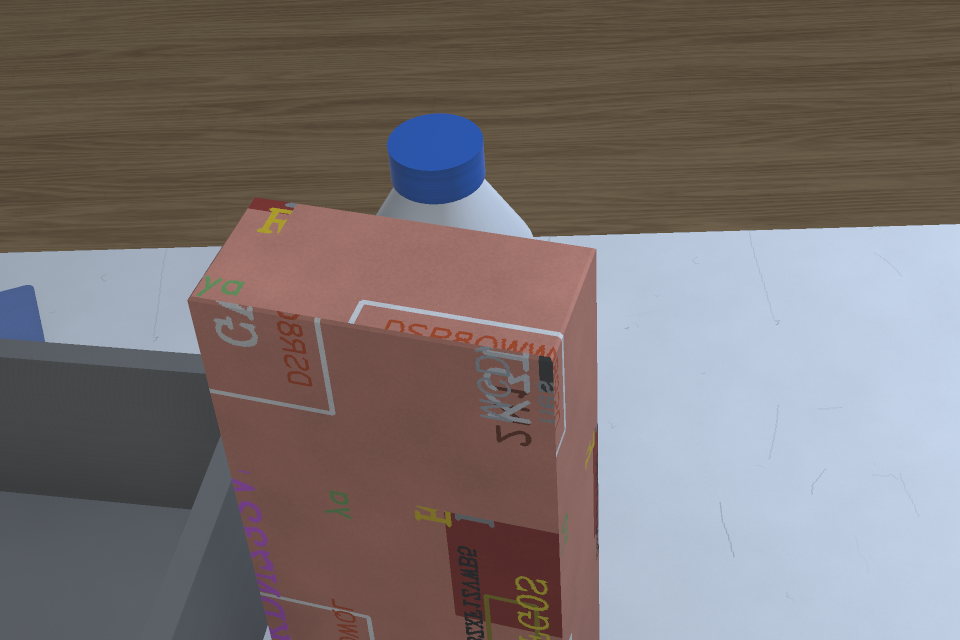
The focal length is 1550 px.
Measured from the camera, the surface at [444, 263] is 38.6 centimetres away.
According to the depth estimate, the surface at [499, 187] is 180.6 centimetres from the camera.
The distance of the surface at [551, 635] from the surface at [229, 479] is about 11.6 centimetres.
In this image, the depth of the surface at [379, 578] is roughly 43.8 centimetres.
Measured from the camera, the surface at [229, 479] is 48.1 centimetres away.
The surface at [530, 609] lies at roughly 42.7 centimetres from the camera.
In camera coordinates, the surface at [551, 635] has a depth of 43.2 centimetres.
